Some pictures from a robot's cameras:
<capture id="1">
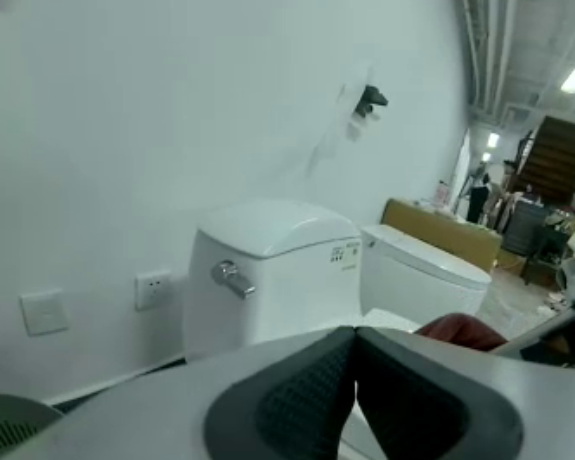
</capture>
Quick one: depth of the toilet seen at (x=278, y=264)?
Maybe 16.9 in.

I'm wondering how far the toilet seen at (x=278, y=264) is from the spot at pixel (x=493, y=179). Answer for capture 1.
Estimated: 181.4 in.

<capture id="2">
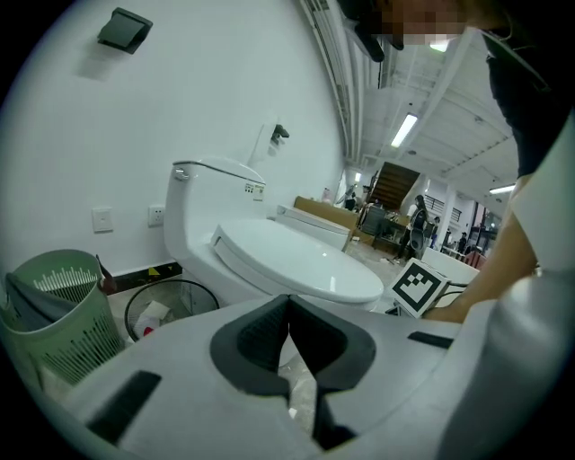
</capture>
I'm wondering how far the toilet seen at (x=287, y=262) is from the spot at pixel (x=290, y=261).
Around 0.3 in, point to point.

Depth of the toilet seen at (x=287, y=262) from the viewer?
Depth: 10.6 in.

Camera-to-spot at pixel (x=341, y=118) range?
Roughly 87.3 in from the viewpoint.

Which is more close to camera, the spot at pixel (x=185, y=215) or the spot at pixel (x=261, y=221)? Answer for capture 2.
The spot at pixel (x=185, y=215) is closer to the camera.

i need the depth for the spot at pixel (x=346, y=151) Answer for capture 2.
The depth is 146.4 in.

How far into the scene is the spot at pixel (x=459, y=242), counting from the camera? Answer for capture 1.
It's 57.0 in away.

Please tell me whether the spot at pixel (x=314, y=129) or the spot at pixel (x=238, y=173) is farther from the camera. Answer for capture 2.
I think the spot at pixel (x=314, y=129).

